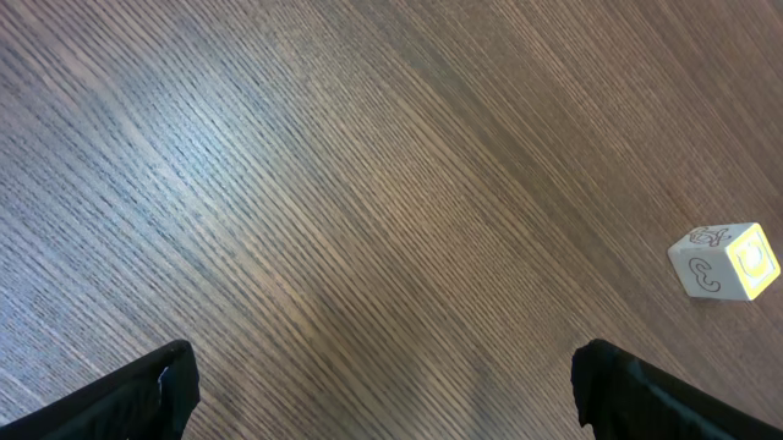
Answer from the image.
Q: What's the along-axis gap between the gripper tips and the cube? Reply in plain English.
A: 9.7 centimetres ahead.
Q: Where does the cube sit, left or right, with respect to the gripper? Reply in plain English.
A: The answer is right.
